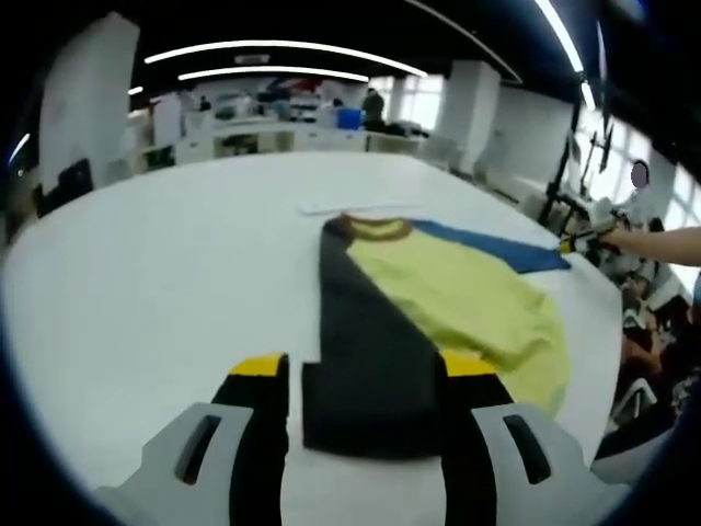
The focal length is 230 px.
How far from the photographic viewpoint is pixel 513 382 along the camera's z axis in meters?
0.161

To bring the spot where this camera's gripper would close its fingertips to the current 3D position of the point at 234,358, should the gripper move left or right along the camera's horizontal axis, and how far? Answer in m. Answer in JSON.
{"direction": "left", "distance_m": 0.107}

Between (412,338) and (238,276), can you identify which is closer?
(412,338)

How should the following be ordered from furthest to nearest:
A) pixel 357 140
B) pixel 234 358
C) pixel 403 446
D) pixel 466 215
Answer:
pixel 357 140 → pixel 466 215 → pixel 234 358 → pixel 403 446

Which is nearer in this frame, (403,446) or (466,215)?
(403,446)

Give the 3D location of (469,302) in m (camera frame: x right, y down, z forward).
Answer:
(0.132, 0.055, 0.256)

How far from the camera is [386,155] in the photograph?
41.99 inches

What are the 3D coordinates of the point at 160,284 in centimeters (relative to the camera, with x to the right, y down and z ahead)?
(-25.3, 3.4, 21.2)

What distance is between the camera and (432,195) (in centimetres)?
61.6

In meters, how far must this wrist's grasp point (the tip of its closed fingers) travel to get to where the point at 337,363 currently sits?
0.060

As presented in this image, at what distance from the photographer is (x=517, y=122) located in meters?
3.199

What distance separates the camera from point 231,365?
0.536 ft

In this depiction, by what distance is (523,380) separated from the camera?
0.158m

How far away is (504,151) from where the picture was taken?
3624 mm

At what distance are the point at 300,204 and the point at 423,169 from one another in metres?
0.669

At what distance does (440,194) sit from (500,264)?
369 mm

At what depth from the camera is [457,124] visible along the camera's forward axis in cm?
347.6

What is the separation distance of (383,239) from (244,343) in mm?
250

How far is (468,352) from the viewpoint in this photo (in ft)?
0.643

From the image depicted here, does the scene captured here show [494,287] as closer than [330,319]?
No

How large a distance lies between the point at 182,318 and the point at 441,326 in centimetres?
27.0

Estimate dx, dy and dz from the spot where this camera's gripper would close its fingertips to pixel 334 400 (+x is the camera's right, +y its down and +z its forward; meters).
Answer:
(-0.015, 0.047, 0.012)

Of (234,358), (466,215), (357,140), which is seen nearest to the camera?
(234,358)

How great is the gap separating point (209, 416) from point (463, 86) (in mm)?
4826

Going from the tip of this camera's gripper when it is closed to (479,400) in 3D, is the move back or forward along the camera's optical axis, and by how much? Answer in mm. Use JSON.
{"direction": "back", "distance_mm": 60}

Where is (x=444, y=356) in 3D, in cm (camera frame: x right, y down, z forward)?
(4.0, 4.8, 10.0)
